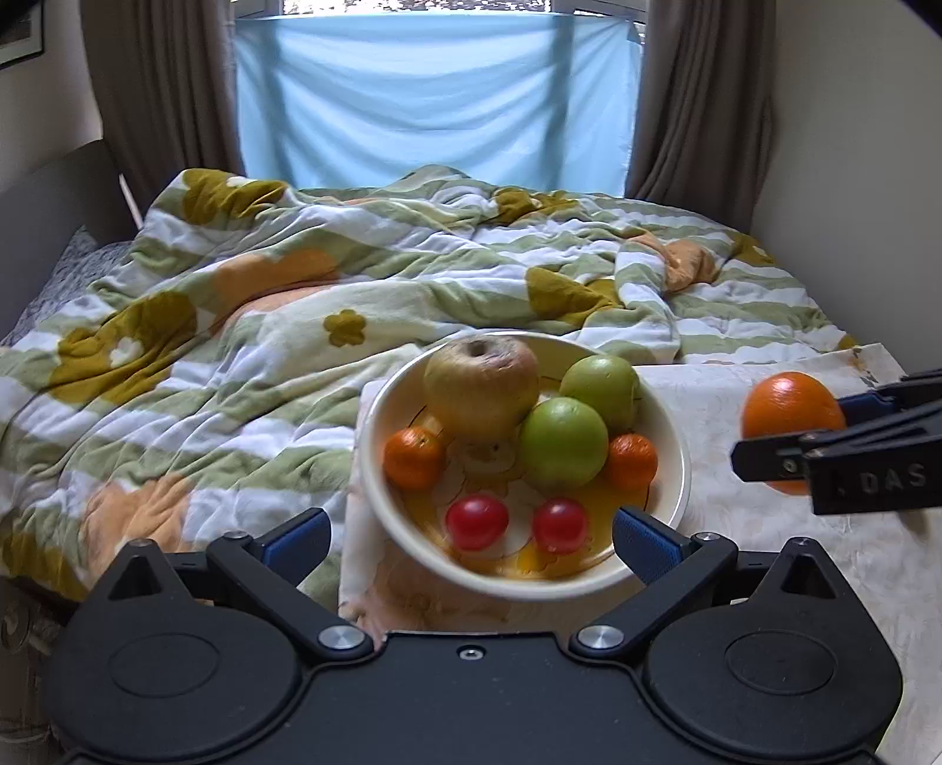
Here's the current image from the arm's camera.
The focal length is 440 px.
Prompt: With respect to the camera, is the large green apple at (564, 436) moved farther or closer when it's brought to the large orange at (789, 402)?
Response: closer

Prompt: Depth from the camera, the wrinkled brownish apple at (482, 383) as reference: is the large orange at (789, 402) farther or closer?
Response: closer

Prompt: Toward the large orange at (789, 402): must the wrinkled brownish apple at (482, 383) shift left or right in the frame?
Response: right

